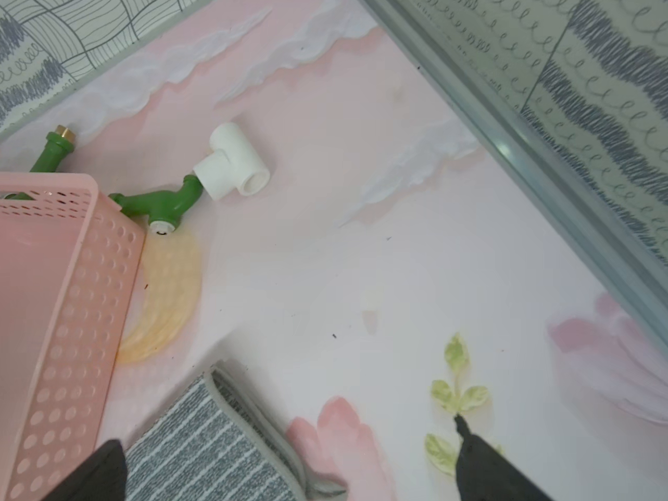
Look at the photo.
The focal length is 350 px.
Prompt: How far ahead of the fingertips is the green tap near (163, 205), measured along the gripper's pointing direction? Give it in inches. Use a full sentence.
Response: Counting only the direction the gripper points, the green tap near (163, 205) is ahead of the jaw tips by 10.8 inches.

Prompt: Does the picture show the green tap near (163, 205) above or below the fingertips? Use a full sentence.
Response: In the picture, the green tap near (163, 205) is above the fingertips.

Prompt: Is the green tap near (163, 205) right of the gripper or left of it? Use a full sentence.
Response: Compared with the jaws, the green tap near (163, 205) is off to the left.

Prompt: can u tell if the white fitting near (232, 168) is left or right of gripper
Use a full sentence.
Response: To center on the white fitting near (232, 168), the arm must translate left.

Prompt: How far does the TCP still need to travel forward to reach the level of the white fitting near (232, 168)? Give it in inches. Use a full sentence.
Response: Along the gripper's pointing direction, the white fitting near (232, 168) lies ahead of the fingertips by 10.9 inches.

